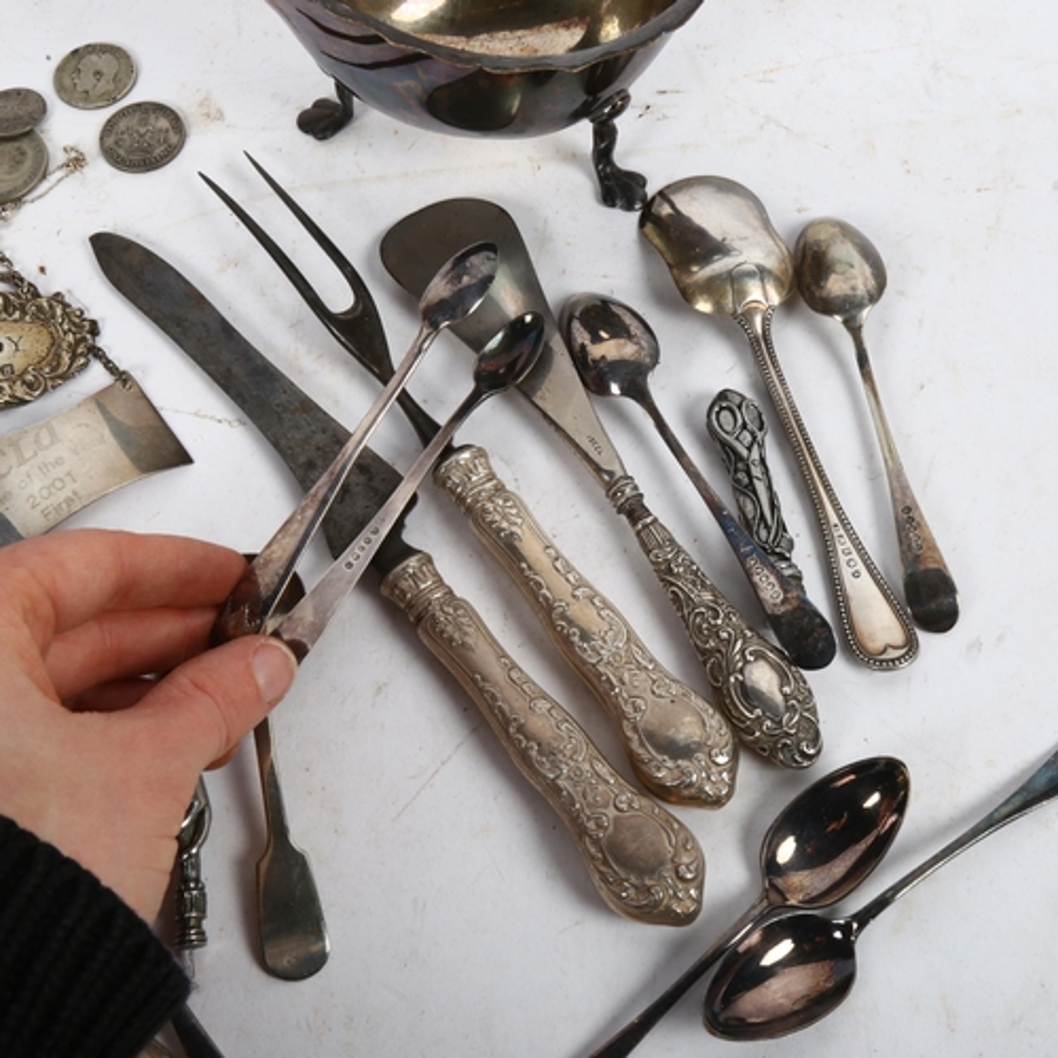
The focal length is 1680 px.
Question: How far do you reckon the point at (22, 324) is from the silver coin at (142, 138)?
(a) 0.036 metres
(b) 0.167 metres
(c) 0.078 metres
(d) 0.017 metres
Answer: c

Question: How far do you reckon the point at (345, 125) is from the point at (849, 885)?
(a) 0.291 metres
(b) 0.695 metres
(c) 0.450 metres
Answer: a

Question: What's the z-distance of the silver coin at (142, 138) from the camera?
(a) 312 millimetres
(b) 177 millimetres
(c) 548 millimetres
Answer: c

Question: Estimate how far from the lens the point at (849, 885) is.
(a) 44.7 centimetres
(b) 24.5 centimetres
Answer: a

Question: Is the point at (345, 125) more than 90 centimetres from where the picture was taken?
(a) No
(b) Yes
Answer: a

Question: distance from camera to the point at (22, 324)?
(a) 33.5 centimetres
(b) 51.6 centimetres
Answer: b

